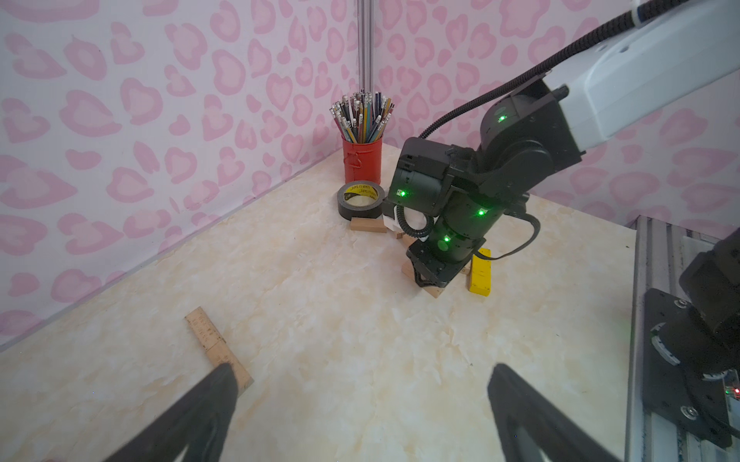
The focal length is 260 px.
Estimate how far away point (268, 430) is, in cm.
30.2
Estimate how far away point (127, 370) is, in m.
0.35
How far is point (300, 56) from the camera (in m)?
0.60
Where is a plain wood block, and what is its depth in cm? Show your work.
Position in the image: (371, 225)
Endpoints: (350, 223), (385, 226)
Size in pixels = √((385 − 350)² + (226 − 223)²) = 35 px
True size ≈ 7.1 cm
Distance = focal length × true size ÷ size in pixels = 260 × 7.1 ÷ 35 = 52.7 cm
